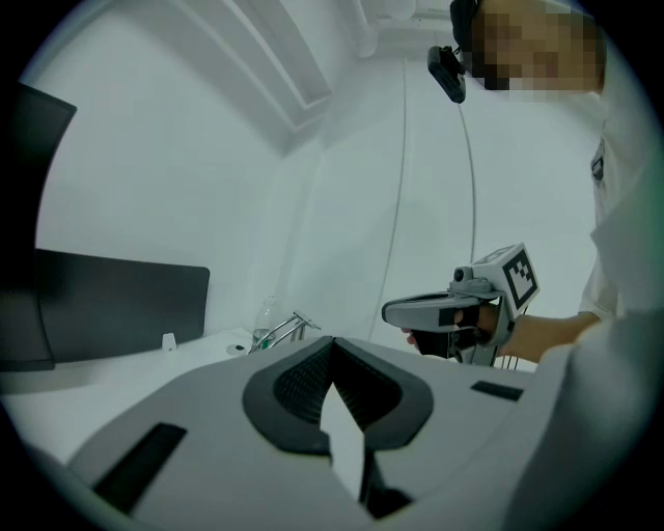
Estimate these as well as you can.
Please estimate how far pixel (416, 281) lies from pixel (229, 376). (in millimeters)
564 mm
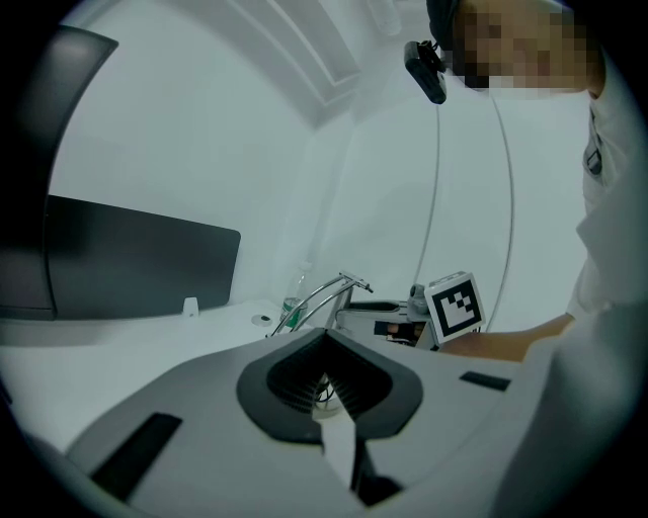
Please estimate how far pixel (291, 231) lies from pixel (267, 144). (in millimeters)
343 mm
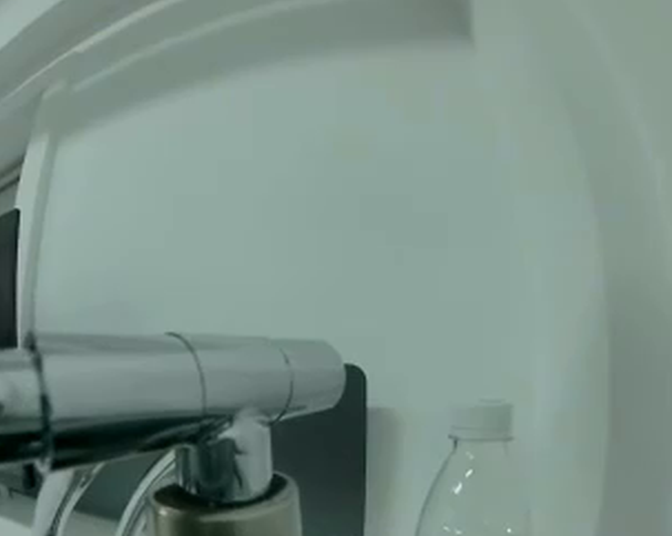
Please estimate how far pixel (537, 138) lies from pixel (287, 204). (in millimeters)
386 mm
